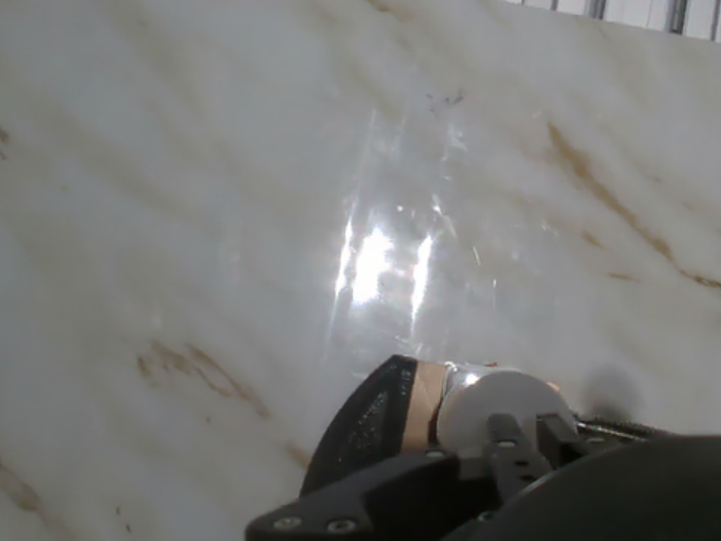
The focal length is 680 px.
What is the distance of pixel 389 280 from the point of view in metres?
0.358

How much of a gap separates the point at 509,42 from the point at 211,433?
0.857 feet

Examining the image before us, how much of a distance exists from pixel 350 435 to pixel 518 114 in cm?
19.1

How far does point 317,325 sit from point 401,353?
1.83 inches

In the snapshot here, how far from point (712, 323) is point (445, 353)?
14.3 cm

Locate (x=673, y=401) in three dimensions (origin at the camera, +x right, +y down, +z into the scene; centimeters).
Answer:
(16.4, 6.9, 34.5)

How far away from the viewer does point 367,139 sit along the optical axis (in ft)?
1.203

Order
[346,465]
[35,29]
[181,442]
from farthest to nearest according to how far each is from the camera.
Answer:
[35,29]
[181,442]
[346,465]

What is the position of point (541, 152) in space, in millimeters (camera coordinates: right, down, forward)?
(98, -64, 362)

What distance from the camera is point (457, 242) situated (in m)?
0.359

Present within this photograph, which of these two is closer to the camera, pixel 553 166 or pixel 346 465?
pixel 346 465

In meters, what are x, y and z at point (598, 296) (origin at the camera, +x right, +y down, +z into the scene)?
(0.126, 0.014, 0.353)

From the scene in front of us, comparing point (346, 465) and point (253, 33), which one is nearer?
point (346, 465)

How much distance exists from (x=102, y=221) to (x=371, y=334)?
0.152 m

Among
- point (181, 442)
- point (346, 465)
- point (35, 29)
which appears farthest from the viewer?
point (35, 29)

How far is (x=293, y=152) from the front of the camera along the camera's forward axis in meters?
0.367

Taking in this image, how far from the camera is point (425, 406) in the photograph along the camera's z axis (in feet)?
1.065

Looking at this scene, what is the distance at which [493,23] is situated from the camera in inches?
14.57

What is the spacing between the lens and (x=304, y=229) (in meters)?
0.363

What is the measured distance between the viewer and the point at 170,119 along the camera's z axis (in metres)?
0.371

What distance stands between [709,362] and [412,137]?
0.649ft

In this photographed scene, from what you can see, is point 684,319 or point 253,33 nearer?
point 684,319

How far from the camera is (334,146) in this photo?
0.367 metres
